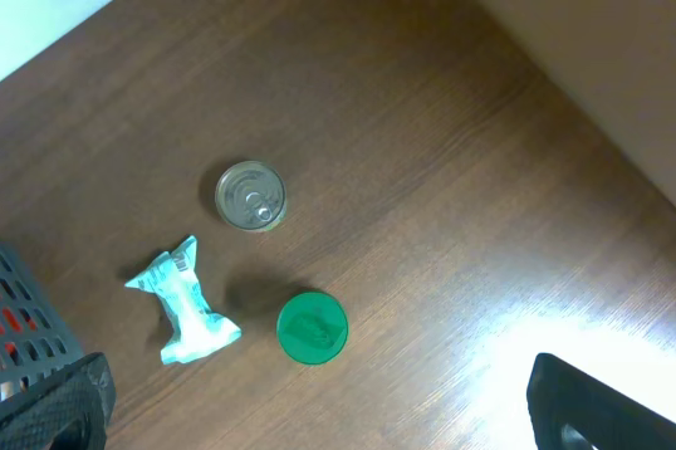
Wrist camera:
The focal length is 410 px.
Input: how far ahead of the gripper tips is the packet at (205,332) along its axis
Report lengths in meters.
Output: Looks like 0.257 meters.
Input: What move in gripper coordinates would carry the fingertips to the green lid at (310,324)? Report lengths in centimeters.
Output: You'd move 1.2 centimeters to the left, 16.5 centimeters down and 22.8 centimeters forward.
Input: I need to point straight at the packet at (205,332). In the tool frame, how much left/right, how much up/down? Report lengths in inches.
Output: The sideways and vertical offset from the gripper's axis to the packet at (205,332) is 4.7 inches to the left and 7.8 inches down.
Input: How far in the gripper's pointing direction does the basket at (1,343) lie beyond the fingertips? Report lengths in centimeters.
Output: About 18.5 centimeters, forward only.
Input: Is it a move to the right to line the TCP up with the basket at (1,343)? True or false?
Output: False
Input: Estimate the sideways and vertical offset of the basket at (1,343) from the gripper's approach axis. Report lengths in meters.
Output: In the tool frame, pointing the fingers straight at the basket at (1,343) calls for a shift of 0.263 meters to the left and 0.153 meters down.
